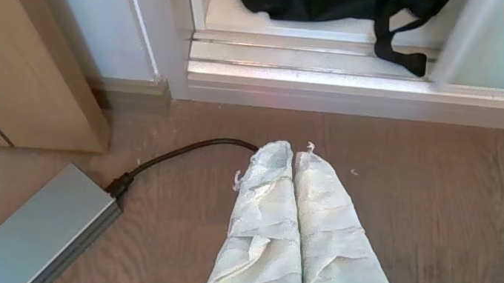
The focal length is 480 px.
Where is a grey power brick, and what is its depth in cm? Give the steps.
Location: (38, 237)
Edge pixels: (15, 212), (68, 265)
Size in the image = √((68 − 15)² + (265 − 212)²) = 75 px
Real size ≈ 11.3 cm
Distance from the camera = focal length × real size / size in the image = 480 × 11.3 / 75 = 72.3 cm
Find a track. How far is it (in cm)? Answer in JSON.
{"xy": [286, 53], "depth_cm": 82.2}
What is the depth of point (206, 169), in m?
0.811
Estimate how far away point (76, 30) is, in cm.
69.6
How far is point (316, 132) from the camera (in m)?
0.841
